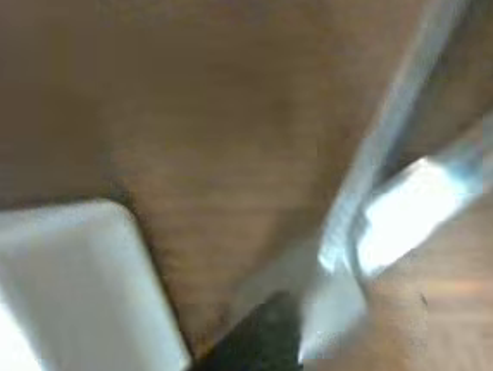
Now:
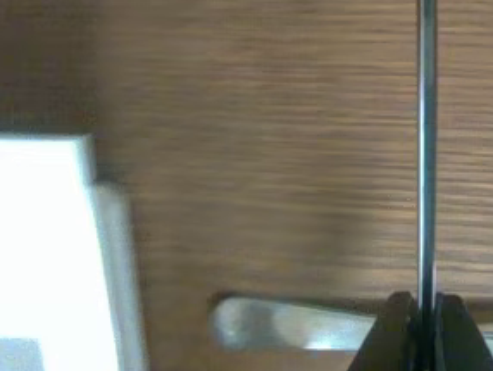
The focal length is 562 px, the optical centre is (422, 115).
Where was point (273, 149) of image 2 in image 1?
[271, 126]
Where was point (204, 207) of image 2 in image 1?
[218, 216]
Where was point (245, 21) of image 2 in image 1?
out of view
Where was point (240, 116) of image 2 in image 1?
[223, 89]
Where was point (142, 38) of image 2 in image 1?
[98, 14]
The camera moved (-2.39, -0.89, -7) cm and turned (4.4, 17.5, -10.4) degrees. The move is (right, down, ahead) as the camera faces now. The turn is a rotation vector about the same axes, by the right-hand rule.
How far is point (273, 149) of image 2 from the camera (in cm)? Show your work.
In image 1: (271, 126)
Lens distortion: small
Corrected for the turn = (271, 126) rotated by (-4.4, -17.5, 10.4) degrees = (60, 125)
Parallax in x = 60 - 273 = -213 px
Pixels from centre = 60 - 422 = -362 px
Depth = (focal length * move right - pixels from centre * move ahead) / parallax = (562 * (-2.39) - (-362) * (-7)) / (-213) = (-1343.18 - 2534) / (-213) = -3877.18 / (-213) = 18.2 cm
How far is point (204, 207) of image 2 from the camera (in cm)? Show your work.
In image 1: (218, 216)
Lens distortion: small
Corrected for the turn = (218, 216) rotated by (-4.4, -17.5, 10.4) degrees = (-37, 221)
Parallax in x = -37 - 204 = -241 px
Pixels from centre = -37 - 422 = -459 px
Depth = (focal length * move right - pixels from centre * move ahead) / parallax = (562 * (-2.39) - (-459) * (-7)) / (-241) = (-1343.18 - 3213) / (-241) = -4556.18 / (-241) = 18.9 cm
